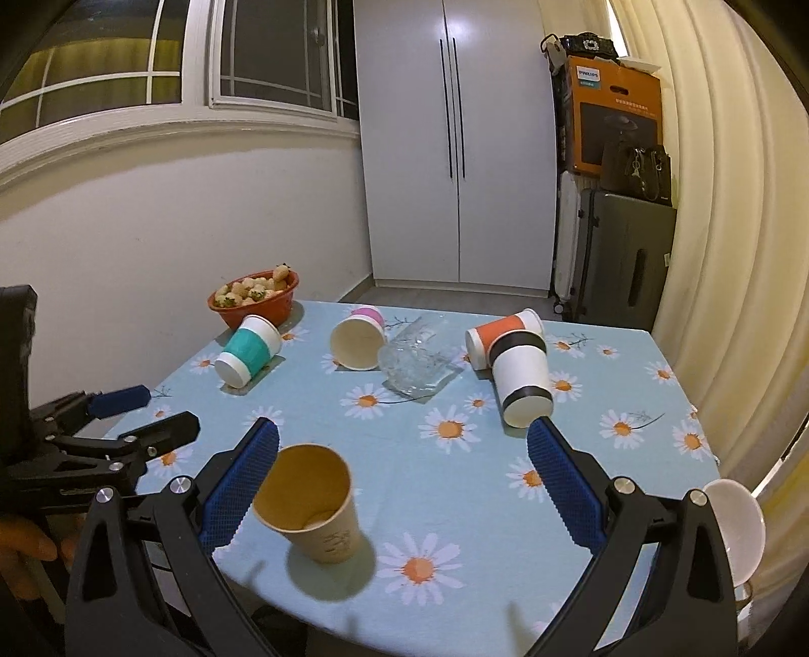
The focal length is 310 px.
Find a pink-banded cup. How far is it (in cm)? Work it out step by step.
Position in the image: (359, 336)
Endpoints: (330, 338), (386, 338)
Span in the image = 386 − 330 = 56 px
Physical span ≈ 7.5 cm
Depth = focal length × physical span ÷ span in the image = 310 × 7.5 ÷ 56 = 41.5 cm
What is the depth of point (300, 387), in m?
0.395
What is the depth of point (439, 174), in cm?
141.8
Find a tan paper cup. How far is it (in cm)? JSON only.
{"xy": [316, 503], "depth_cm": 22.1}
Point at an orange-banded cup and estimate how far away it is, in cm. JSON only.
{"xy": [501, 331], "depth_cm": 37.0}
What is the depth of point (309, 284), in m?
1.288
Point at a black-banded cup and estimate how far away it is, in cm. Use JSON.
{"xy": [521, 382], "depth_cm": 29.1}
